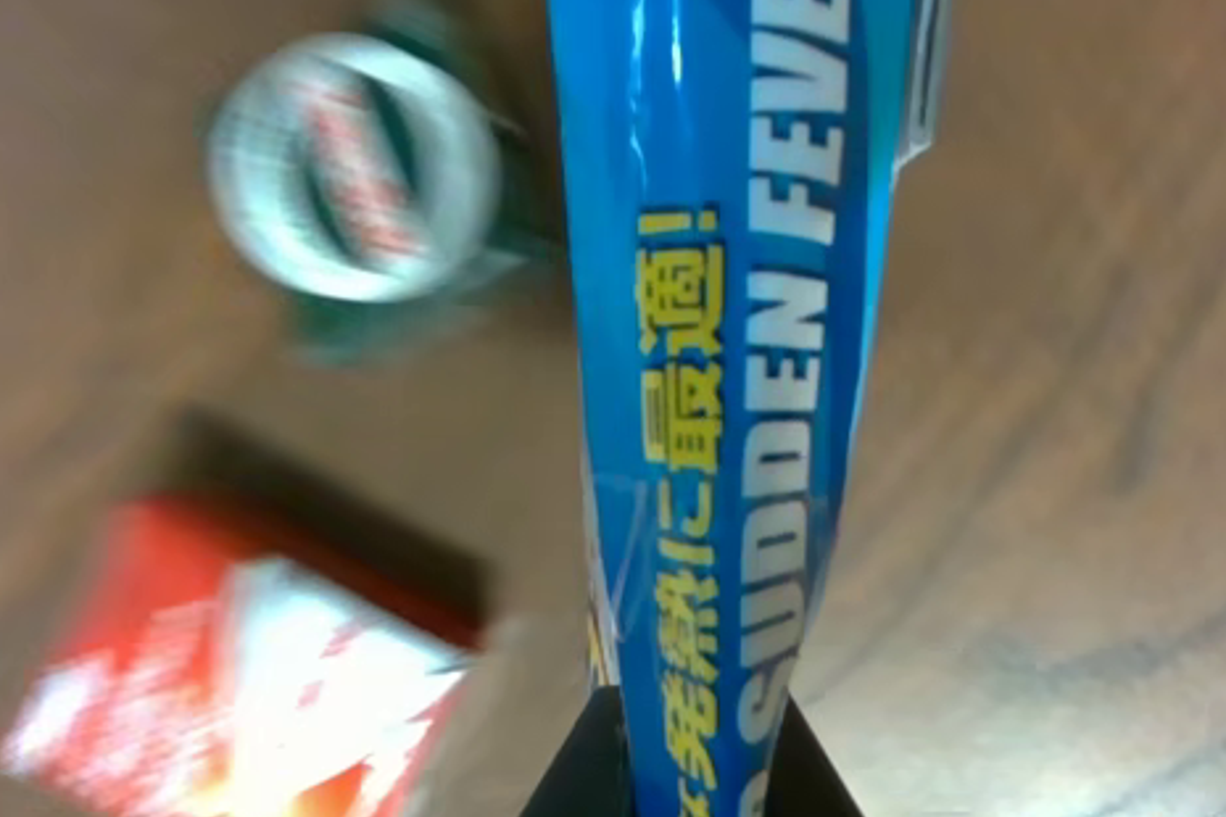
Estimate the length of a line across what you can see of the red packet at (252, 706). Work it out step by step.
Physical size ≈ 8.9 cm
Endpoints: (82, 619), (420, 792)
Size in the image = √((420 − 82)² + (792 − 619)²) = 380 px
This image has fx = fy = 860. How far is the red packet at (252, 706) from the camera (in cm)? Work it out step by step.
Depth = focal length × physical size / size in the image = 860 × 8.9 / 380 = 20.1 cm
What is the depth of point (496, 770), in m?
0.223
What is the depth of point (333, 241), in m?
0.197
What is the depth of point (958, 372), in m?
0.204
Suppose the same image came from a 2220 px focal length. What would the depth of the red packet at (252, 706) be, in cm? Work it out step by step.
Depth = focal length × physical size / size in the image = 2220 × 8.9 / 380 = 52.0 cm
